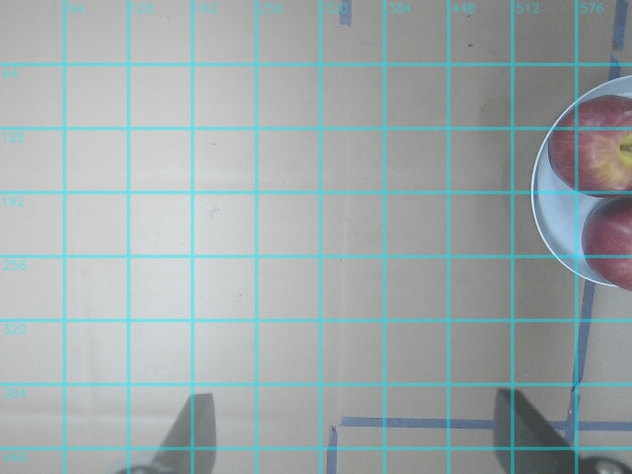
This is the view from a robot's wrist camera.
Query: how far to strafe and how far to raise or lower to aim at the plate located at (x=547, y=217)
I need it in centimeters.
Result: Move 19.3 centimeters right and 5.2 centimeters up to align with the plate located at (x=547, y=217).
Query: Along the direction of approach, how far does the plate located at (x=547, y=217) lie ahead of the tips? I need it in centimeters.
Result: 25.5 centimeters ahead.
